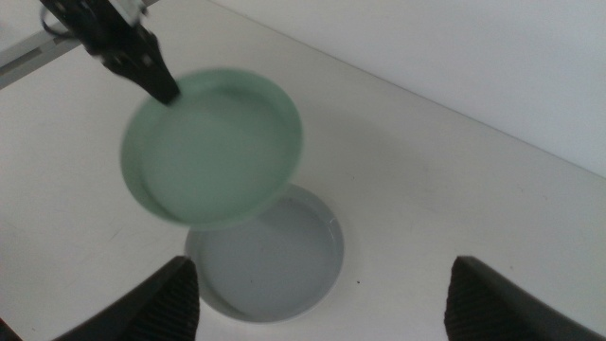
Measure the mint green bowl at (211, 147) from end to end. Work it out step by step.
Actual size ~ 18.1 cm
Edge pixels: (136, 199), (290, 100)
Size in pixels = sqrt((290 - 136)**2 + (199 - 100)**2) = 183 px
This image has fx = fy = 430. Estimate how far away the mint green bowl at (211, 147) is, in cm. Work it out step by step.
Depth = focal length * actual size / size in pixels = 430 * 18.1 / 183 = 42.5 cm
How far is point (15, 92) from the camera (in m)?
0.690
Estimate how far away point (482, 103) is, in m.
0.646
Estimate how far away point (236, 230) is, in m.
0.533
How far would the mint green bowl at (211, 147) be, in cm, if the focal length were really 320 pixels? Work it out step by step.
Depth = focal length * actual size / size in pixels = 320 * 18.1 / 183 = 31.7 cm
